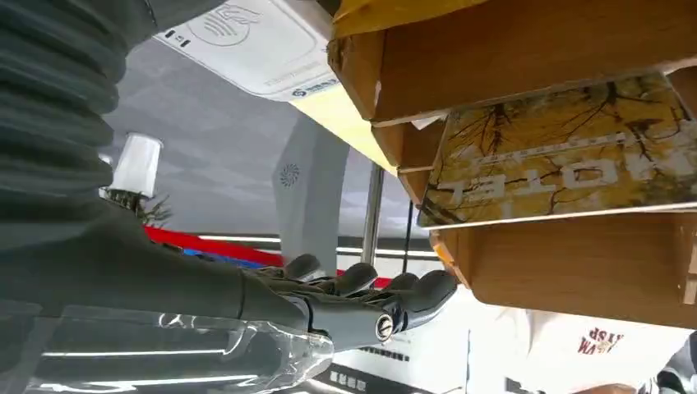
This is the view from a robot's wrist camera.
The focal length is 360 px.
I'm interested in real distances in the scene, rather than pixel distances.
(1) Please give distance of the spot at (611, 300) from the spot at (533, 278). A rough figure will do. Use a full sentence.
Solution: Measured point to point, the spot at (611, 300) and the spot at (533, 278) are 37 mm apart.
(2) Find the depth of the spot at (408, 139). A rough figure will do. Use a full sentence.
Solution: The z-distance from the camera to the spot at (408, 139) is 159 mm.
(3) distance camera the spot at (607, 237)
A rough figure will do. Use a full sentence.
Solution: The distance from the camera to the spot at (607, 237) is 190 mm.
